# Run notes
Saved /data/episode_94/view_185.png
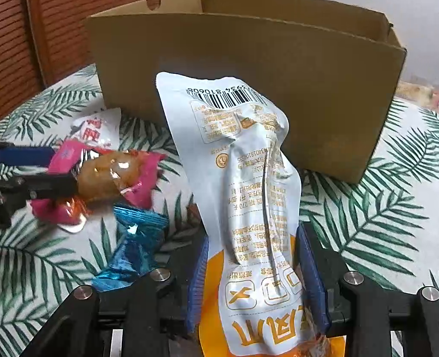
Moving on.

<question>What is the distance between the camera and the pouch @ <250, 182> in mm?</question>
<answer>99 mm</answer>
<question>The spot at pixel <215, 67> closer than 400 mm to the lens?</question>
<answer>Yep</answer>
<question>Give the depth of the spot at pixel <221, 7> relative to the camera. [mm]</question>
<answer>372 mm</answer>
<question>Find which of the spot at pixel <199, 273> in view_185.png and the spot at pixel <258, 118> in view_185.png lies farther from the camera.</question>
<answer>The spot at pixel <258, 118> in view_185.png</answer>
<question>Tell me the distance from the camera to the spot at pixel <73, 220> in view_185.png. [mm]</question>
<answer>177 mm</answer>
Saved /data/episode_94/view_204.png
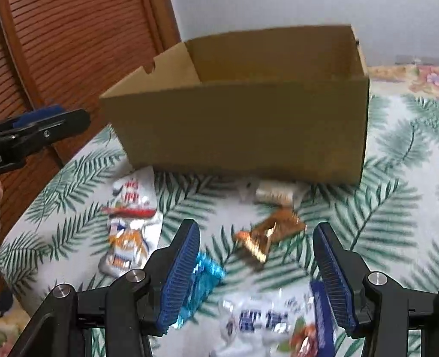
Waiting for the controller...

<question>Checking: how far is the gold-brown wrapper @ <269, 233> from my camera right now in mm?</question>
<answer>222 mm</answer>
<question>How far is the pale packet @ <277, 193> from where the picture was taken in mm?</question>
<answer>259 mm</answer>
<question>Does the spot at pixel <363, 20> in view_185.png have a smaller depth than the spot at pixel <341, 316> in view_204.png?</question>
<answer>Nope</answer>
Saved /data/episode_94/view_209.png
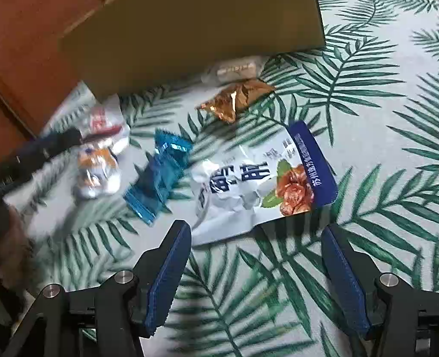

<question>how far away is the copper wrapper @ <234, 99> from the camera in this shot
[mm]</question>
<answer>195 mm</answer>
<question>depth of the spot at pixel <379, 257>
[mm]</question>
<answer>105 mm</answer>
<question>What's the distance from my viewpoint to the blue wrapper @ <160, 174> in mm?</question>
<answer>185 mm</answer>
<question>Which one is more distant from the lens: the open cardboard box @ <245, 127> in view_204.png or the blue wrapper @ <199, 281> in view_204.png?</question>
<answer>The open cardboard box</answer>
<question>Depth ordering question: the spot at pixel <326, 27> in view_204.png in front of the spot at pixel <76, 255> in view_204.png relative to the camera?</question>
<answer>Nope</answer>
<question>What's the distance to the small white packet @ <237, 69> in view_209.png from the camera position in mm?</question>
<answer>230 mm</answer>
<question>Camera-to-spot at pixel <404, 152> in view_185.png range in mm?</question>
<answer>235 mm</answer>
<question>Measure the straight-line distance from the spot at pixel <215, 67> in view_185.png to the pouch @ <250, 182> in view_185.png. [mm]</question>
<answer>132 mm</answer>
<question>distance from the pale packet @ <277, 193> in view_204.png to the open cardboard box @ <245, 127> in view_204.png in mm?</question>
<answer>74 mm</answer>
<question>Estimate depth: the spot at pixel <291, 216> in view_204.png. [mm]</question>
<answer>246 mm</answer>
